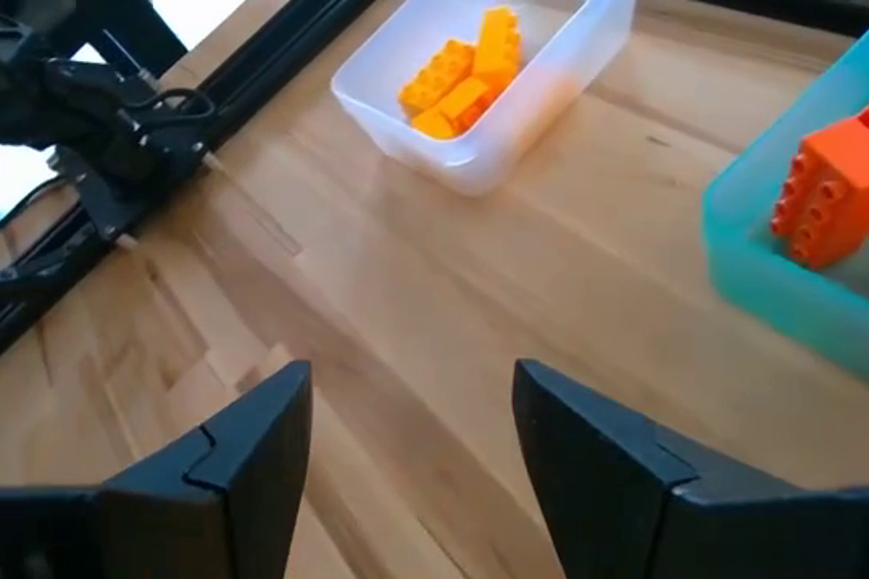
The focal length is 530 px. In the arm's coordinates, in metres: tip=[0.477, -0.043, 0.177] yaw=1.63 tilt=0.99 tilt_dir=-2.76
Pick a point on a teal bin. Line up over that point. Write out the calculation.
Teal bin: pixel (782, 291)
Going straight down, the gripper lands at: (557, 511)
Error right in the image ≈ 0.108 m
Error up in the image ≈ 0.071 m
Image right, in the arm's axes = (cos(yaw), sin(yaw)) = (cos(1.63), sin(1.63)) = (-0.059, 0.998)
Image up, in the arm's axes = (-sin(yaw), cos(yaw)) = (-0.998, -0.059)
Move = error right * image right + error up * image up = 0.108 * (-0.059, 0.998) + 0.071 * (-0.998, -0.059) = (-0.077, 0.104) m
New position = tip + move = (0.477, -0.043) + (-0.077, 0.104) = (0.400, 0.061) m
Distance to move = sqrt((-0.077)^2 + 0.104^2) = 0.129 m
Lined up before the move (within 0.02 m)? 0.129 >= 0.02, so no
